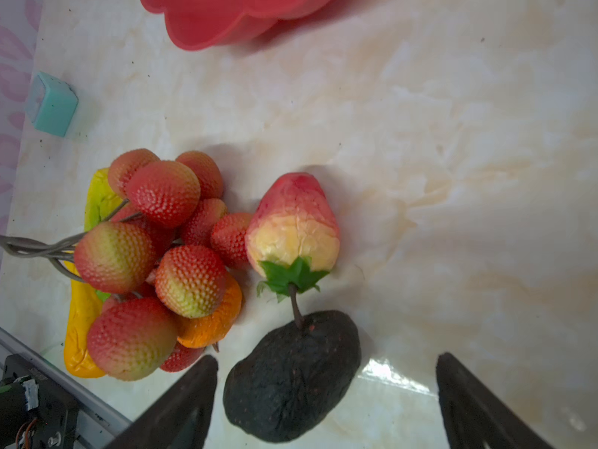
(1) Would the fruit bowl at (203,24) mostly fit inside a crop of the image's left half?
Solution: Yes
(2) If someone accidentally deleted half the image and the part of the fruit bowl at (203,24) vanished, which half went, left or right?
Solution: Left
